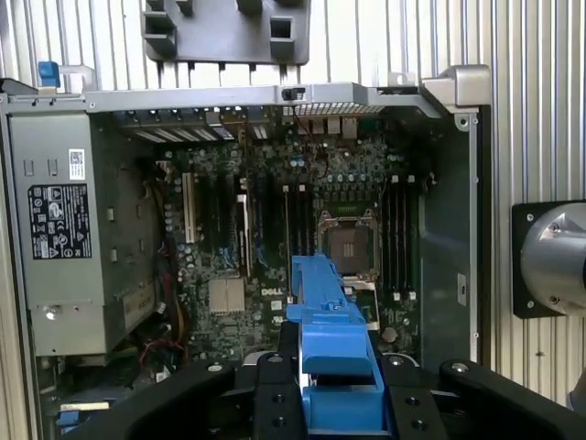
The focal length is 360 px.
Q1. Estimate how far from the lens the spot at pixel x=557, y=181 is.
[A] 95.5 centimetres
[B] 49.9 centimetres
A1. [B] 49.9 centimetres

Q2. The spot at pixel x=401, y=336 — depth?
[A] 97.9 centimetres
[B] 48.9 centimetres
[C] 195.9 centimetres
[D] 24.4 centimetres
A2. [B] 48.9 centimetres

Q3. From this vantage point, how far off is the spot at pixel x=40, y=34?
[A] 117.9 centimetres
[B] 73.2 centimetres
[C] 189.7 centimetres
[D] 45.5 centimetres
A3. [D] 45.5 centimetres

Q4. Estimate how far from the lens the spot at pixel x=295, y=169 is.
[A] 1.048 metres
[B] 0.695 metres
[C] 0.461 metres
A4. [C] 0.461 metres

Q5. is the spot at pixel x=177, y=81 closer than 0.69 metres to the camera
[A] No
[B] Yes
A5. [B] Yes

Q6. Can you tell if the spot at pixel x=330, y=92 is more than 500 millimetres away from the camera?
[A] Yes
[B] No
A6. [B] No

